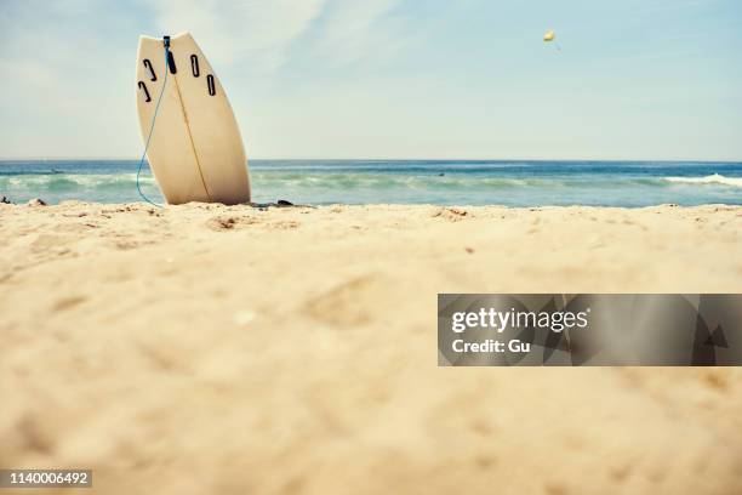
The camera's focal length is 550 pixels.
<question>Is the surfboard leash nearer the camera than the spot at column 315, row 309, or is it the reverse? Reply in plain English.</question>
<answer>Looks like the spot at column 315, row 309.</answer>
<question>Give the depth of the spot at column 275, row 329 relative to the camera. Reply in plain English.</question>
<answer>I'd estimate 1.27 meters.</answer>
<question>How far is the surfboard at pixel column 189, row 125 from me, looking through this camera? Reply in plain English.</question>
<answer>Looks like 3.31 meters.</answer>
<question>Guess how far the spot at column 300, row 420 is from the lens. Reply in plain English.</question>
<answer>Around 1.11 meters.</answer>
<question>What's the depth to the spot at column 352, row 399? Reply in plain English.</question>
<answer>Around 1.14 meters.</answer>
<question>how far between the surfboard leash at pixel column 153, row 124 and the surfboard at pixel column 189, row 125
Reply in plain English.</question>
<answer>Straight line: 0.21 meters.</answer>
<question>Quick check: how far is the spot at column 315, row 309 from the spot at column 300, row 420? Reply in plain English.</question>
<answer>Somewhere around 0.29 meters.</answer>
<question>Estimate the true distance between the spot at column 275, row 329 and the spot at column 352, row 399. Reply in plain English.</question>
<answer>They're about 0.26 meters apart.</answer>
